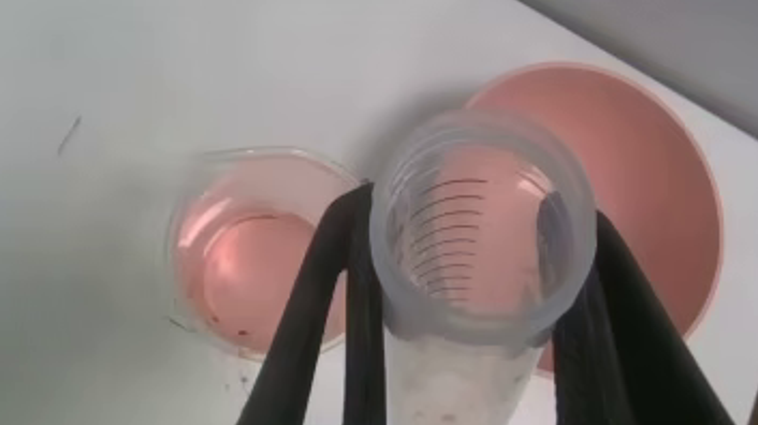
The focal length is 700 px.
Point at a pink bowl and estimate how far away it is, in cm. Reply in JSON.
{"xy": [636, 151], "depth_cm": 36.0}
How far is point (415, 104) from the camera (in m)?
0.387
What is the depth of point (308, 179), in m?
0.366
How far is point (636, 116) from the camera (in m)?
0.349
